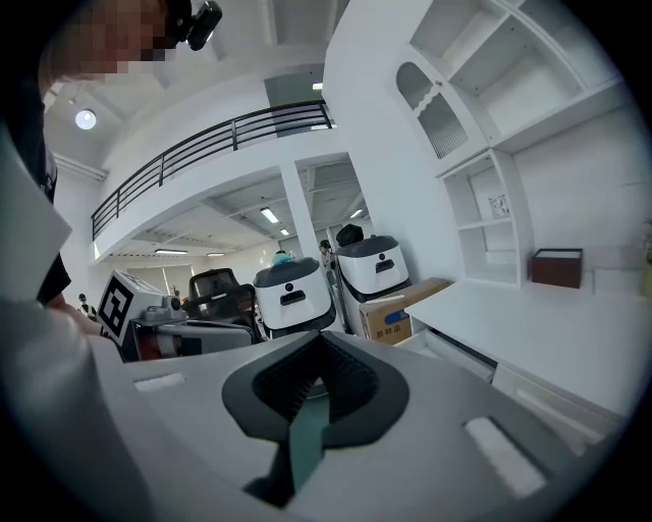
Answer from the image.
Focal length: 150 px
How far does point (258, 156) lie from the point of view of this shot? Around 1732 mm
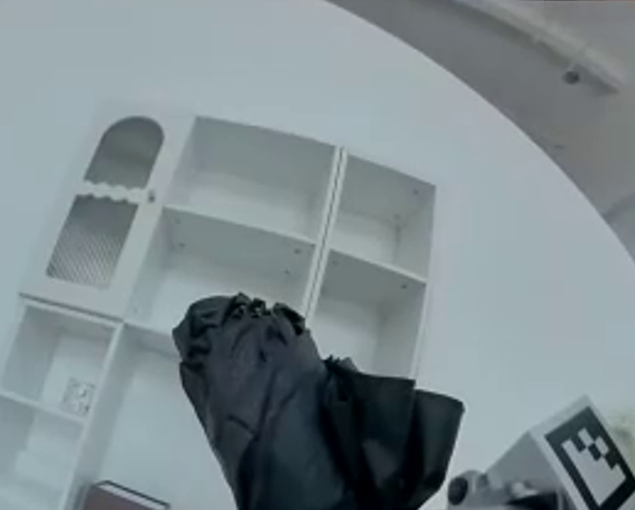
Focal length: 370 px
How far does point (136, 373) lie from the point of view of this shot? Around 928 mm
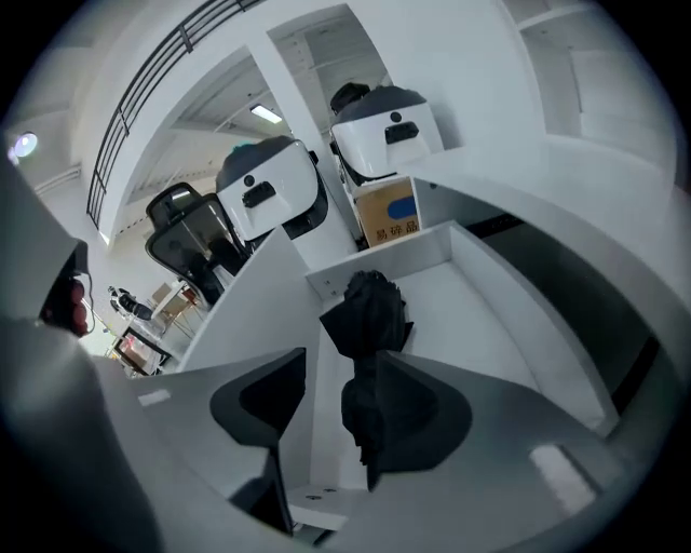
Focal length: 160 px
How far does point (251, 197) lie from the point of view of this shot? Around 662 mm
